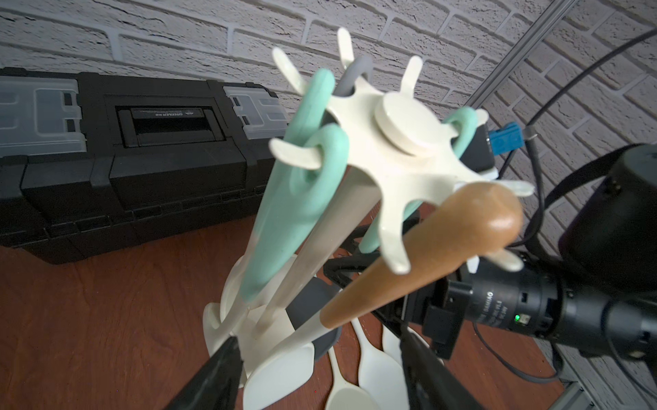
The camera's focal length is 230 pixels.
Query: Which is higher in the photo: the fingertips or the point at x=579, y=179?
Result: The point at x=579, y=179.
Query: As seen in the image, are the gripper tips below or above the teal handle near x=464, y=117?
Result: Below.
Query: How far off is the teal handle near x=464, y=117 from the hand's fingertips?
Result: 10.7 cm.
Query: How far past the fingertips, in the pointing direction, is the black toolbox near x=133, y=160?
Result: 22.3 cm.
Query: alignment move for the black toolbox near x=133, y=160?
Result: 23.8 cm left and 1.2 cm up.
